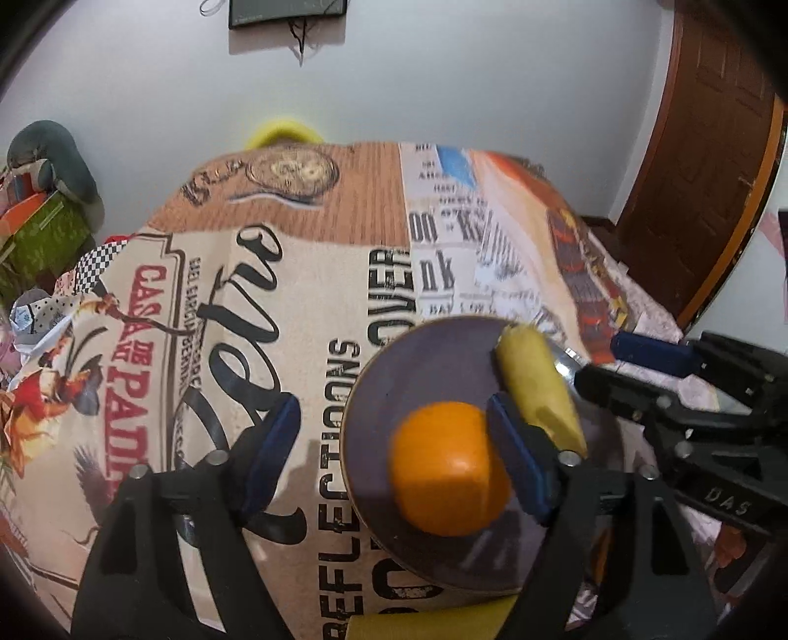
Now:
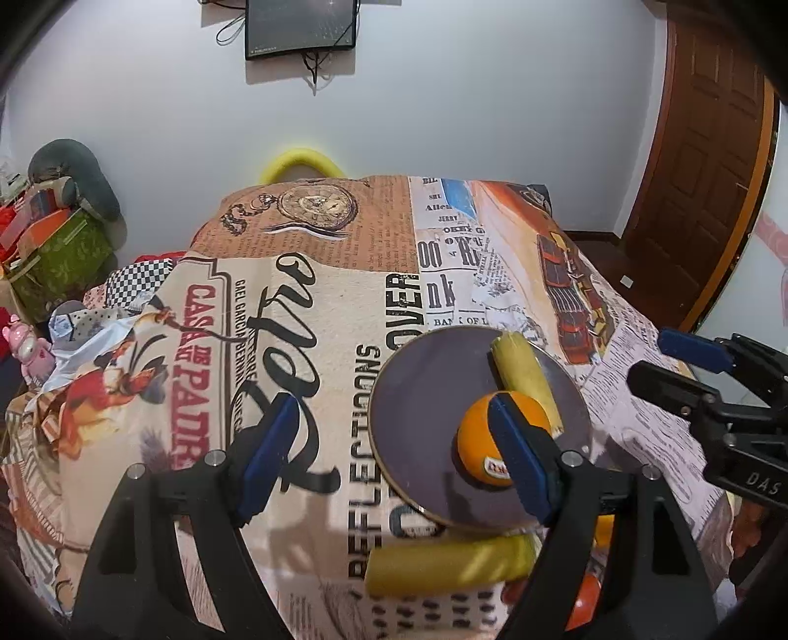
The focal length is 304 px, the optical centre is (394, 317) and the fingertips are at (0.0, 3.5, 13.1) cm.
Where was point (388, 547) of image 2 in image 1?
[372, 610]
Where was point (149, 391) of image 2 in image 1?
[83, 399]
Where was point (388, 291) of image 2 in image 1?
[372, 269]
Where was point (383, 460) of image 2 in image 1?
[359, 500]
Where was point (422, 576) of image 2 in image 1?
out of view
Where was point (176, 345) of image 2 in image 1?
[115, 340]
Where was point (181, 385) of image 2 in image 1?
[116, 392]
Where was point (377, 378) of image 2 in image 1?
[356, 386]
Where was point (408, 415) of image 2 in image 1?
[396, 438]
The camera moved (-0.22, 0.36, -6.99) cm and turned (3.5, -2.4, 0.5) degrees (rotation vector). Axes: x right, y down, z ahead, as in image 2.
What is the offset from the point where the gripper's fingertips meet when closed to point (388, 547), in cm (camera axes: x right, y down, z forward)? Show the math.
In image 1: (372, 610)
Lens distortion: too large to triangulate
Depth ≈ 15.3 cm
Right of the camera ≈ -0.4 cm
Down from the camera ≈ 14.7 cm
From the fingertips = (right, down, depth) − fingertips = (-0.4, 14.7, 15.3) − (0.0, 3.5, 13.1) = (-0.4, 11.2, 2.2) cm
Between the fingers? no
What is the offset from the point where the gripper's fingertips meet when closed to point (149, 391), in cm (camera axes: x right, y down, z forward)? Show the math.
In image 1: (83, 399)
Lens distortion: too large to triangulate
Depth ≈ 20.0 cm
Right of the camera ≈ -22.0 cm
Down from the camera ≈ 6.7 cm
From the fingertips = (right, down, depth) − fingertips = (-22.0, 6.7, 20.0) − (0.0, 3.5, 13.1) = (-22.0, 3.2, 6.9) cm
Between the fingers? no
